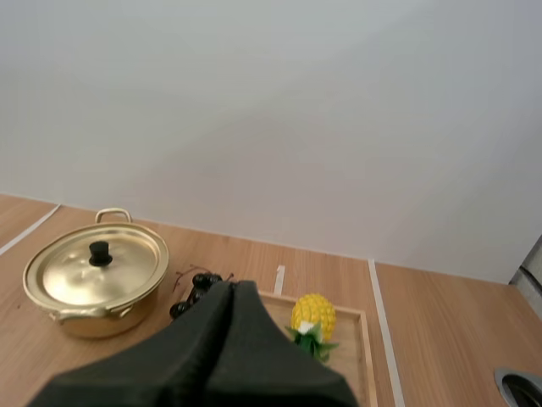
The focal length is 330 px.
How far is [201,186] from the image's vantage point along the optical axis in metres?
0.58

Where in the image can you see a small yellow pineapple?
(312,316)

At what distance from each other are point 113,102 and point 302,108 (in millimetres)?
301

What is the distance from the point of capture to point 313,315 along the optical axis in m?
0.40

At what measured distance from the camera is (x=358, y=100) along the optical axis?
1.553 ft

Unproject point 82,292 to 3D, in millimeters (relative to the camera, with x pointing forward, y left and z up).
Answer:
(380, 223, -101)

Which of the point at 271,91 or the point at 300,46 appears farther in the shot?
the point at 271,91

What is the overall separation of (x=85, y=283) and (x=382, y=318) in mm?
413

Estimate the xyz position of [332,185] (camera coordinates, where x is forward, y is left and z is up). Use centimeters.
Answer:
(54.8, -9.9, 3.6)

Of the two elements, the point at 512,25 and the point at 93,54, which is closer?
the point at 512,25

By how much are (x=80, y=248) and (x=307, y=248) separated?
372 mm

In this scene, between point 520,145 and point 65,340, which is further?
point 520,145

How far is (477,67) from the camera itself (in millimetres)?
434

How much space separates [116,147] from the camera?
1.842ft

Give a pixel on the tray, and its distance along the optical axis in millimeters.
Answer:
(351, 349), 432 millimeters

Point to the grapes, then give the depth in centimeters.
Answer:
(194, 292), 44.7 centimeters

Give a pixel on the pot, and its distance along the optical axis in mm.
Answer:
(96, 274), 402 mm

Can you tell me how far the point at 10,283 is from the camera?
46.8 cm

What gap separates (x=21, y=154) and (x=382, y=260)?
0.69 meters

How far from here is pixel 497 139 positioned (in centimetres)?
47.7

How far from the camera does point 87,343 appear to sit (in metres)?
0.40
